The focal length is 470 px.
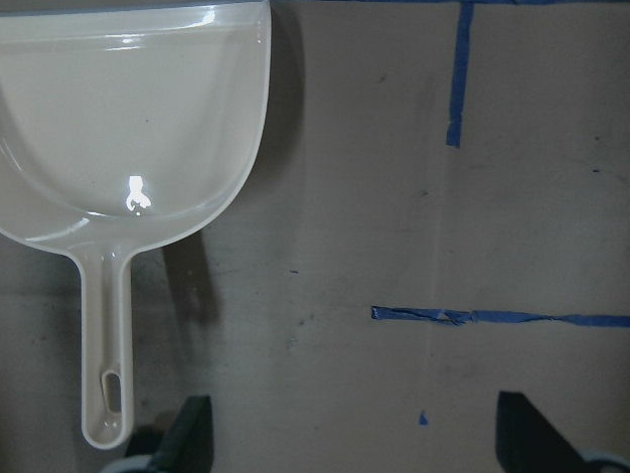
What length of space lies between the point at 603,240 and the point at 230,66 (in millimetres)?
313

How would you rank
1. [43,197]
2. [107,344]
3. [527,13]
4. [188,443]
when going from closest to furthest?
[188,443]
[107,344]
[527,13]
[43,197]

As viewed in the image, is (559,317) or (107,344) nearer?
(107,344)

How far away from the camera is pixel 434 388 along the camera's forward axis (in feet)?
1.29

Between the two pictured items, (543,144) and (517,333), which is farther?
(517,333)

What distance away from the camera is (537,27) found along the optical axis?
0.33 metres

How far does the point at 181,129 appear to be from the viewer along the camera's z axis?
0.35m

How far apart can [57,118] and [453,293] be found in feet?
1.10

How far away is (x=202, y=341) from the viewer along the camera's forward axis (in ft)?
1.28

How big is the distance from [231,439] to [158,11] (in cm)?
35.1

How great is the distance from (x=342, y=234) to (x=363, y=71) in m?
0.12

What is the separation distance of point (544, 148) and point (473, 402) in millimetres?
215

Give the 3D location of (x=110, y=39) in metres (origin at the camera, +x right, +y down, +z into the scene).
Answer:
(-0.150, -0.144, 0.340)

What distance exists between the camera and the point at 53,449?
421 mm

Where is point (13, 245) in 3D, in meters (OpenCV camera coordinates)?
(-0.245, 0.007, 0.379)

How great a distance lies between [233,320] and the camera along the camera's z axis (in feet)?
1.27

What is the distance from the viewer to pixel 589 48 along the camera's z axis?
32.7 cm

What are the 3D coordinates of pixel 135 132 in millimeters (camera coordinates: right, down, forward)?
(-137, -79, 355)

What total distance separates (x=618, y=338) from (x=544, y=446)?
1.066 ft

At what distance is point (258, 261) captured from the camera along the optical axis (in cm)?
37.5

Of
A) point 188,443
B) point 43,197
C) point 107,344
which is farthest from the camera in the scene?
point 43,197

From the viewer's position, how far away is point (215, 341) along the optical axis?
391 mm
